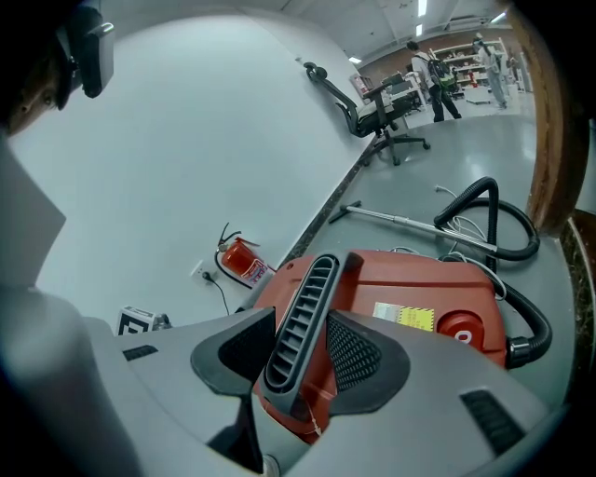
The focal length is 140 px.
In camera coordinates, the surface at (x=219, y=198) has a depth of 60.5 cm.
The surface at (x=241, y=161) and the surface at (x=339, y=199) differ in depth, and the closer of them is the surface at (x=241, y=161).
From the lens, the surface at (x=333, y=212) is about 104.3 cm away.
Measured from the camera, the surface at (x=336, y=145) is 109.4 cm away.
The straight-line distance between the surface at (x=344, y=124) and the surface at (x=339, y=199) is 84.2 cm.
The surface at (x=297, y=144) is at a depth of 85.1 cm.
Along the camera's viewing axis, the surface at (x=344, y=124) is 115.5 cm out.
